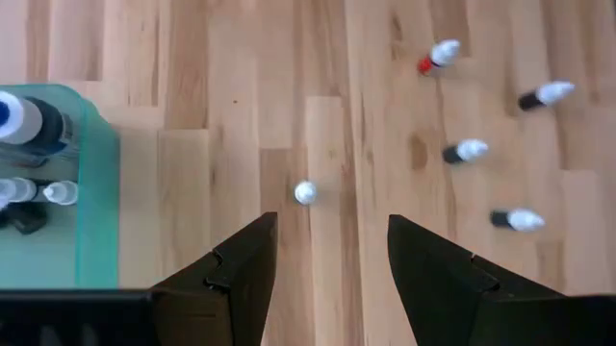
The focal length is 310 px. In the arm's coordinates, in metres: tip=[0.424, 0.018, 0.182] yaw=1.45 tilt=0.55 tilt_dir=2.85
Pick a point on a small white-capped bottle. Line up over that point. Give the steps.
Small white-capped bottle: pixel (304, 192)
Spot straight below the gripper: (302, 234)
Offset right in the image ≈ -0.002 m
Offset up in the image ≈ 0.032 m
Image right, in the arm's axes = (cos(yaw), sin(yaw)) = (cos(1.45), sin(1.45)) = (0.121, 0.993)
Image up, in the arm's axes = (-sin(yaw), cos(yaw)) = (-0.993, 0.121)
Move = offset right × image right + offset up × image up = -0.002 × (0.121, 0.993) + 0.032 × (-0.993, 0.121) = (-0.032, 0.002) m
Goal = tip + move = (0.424, 0.018) + (-0.032, 0.002) = (0.392, 0.020) m
Length of the move = √((-0.032)² + 0.002²) = 0.032 m
Lined up already (within 0.02 m)? 0.032 ≥ 0.02, so no
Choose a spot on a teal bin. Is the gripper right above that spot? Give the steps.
Teal bin: pixel (63, 258)
Spot straight below the gripper: (302, 234)
Offset right in the image ≈ -0.195 m
Offset up in the image ≈ -0.019 m
Image right, in the arm's axes = (cos(yaw), sin(yaw)) = (cos(1.45), sin(1.45)) = (0.121, 0.993)
Image up, in the arm's axes = (-sin(yaw), cos(yaw)) = (-0.993, 0.121)
Move = offset right × image right + offset up × image up = -0.195 × (0.121, 0.993) + (-0.019) × (-0.993, 0.121) = (-0.005, -0.196) m
Goal = tip + move = (0.424, 0.018) + (-0.005, -0.196) = (0.419, -0.178) m
Length of the move = √((-0.005)² + (-0.196)²) = 0.196 m
Lined up (within 0.02 m)? 0.196 ≥ 0.02, so no
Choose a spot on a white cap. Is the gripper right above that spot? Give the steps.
White cap: pixel (444, 53)
Spot straight below the gripper: (302, 234)
Offset right in the image ≈ 0.122 m
Offset up in the image ≈ 0.157 m
Image right, in the arm's axes = (cos(yaw), sin(yaw)) = (cos(1.45), sin(1.45)) = (0.121, 0.993)
Image up, in the arm's axes = (-sin(yaw), cos(yaw)) = (-0.993, 0.121)
Move = offset right × image right + offset up × image up = 0.122 × (0.121, 0.993) + 0.157 × (-0.993, 0.121) = (-0.141, 0.140) m
Goal = tip + move = (0.424, 0.018) + (-0.141, 0.140) = (0.283, 0.158) m
Length of the move = √((-0.141)² + 0.140²) = 0.199 m
Lined up (within 0.02 m)? 0.199 ≥ 0.02, so no
